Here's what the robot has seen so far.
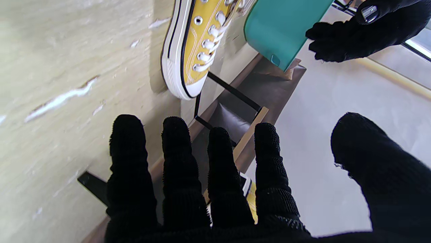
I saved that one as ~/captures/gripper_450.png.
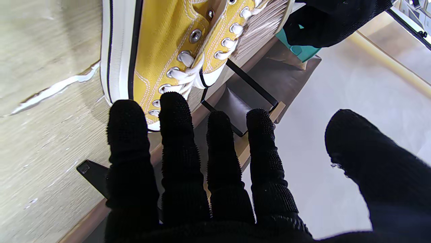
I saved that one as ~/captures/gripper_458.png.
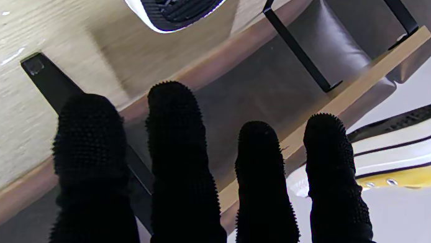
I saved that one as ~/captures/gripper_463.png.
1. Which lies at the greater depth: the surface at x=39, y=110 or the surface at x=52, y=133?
the surface at x=52, y=133
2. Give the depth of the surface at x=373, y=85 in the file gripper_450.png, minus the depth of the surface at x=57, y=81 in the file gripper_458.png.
636 millimeters
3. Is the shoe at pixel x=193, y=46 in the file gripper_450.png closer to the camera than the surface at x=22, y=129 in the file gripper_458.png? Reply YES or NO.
NO
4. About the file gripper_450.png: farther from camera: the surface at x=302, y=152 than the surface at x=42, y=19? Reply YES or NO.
YES
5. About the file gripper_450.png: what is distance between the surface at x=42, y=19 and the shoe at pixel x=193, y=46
141 millimeters
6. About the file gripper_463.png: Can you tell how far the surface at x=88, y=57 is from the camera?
300 millimeters
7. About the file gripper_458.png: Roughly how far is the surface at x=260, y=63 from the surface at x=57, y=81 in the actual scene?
609 millimeters
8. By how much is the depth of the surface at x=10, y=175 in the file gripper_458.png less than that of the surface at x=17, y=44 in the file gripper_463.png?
79 millimeters
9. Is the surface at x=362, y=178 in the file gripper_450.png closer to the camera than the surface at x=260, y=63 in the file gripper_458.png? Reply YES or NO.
YES
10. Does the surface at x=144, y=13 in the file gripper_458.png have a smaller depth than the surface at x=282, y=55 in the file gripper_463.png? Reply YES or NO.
YES
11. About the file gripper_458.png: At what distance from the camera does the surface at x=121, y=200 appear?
73 millimeters
